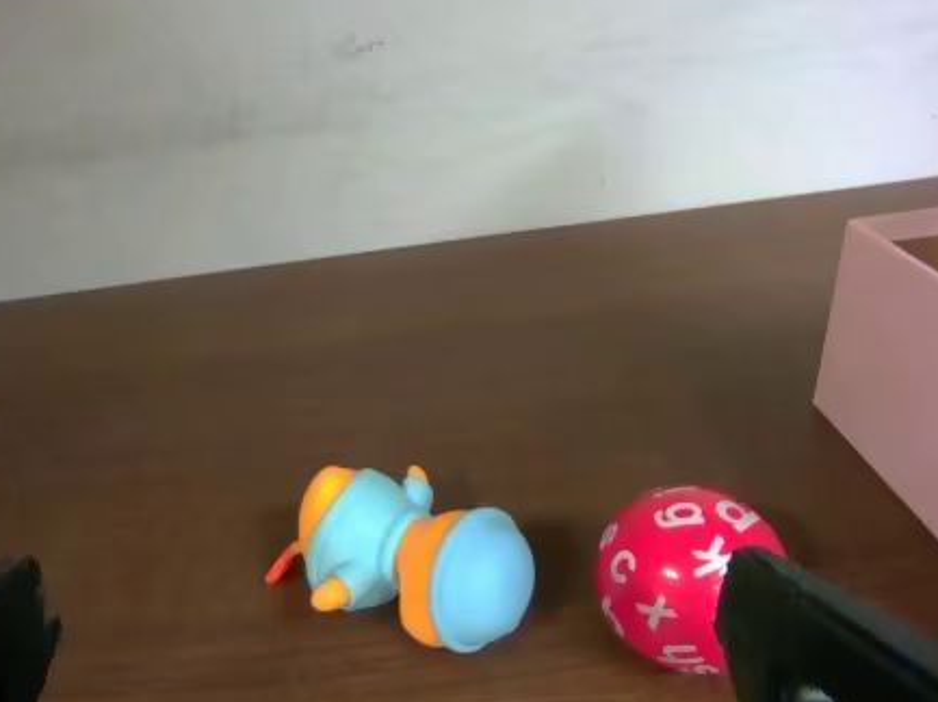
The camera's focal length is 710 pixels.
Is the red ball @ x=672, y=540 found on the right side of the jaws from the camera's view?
Yep

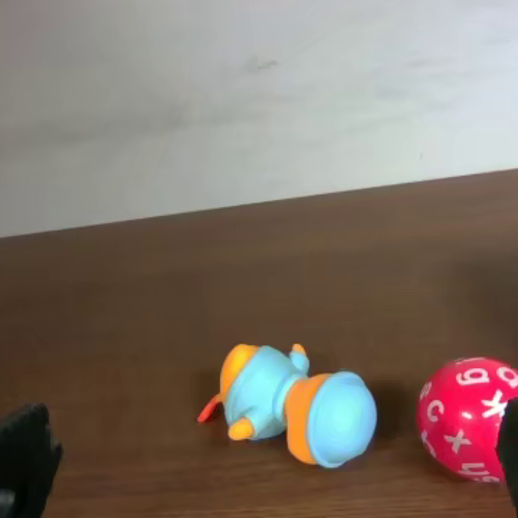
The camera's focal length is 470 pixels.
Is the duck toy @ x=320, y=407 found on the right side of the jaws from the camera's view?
Yep

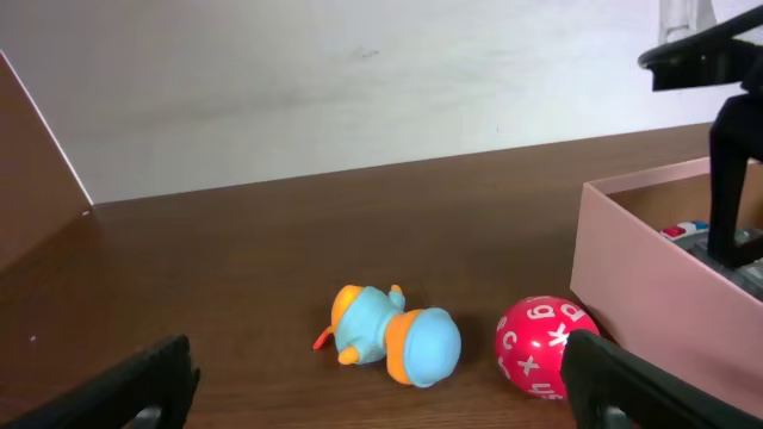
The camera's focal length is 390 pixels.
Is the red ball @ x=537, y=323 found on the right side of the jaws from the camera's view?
Yep

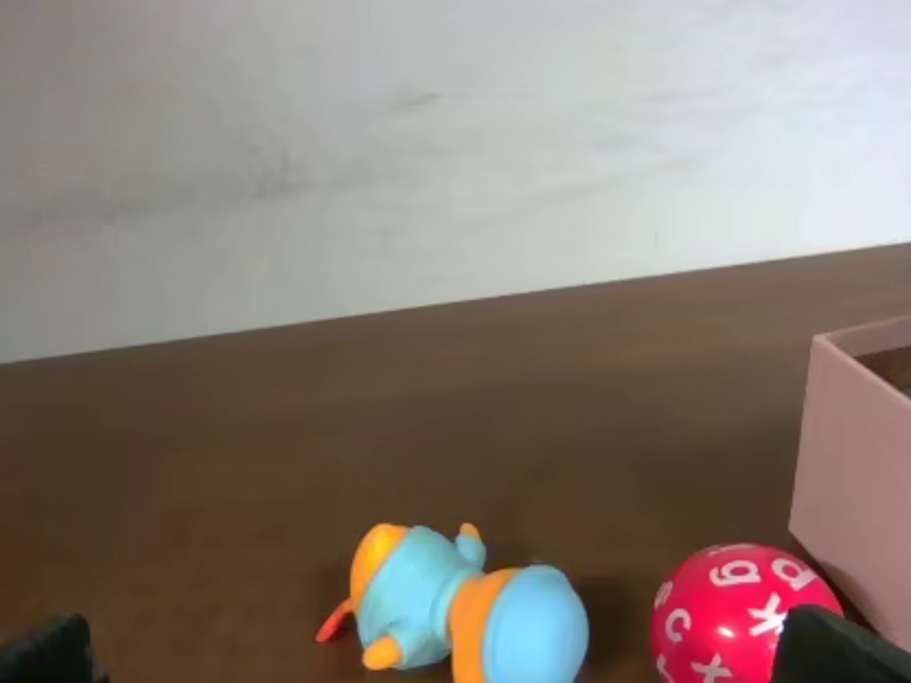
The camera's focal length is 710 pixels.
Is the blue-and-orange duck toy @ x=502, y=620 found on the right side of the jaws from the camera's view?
Yep

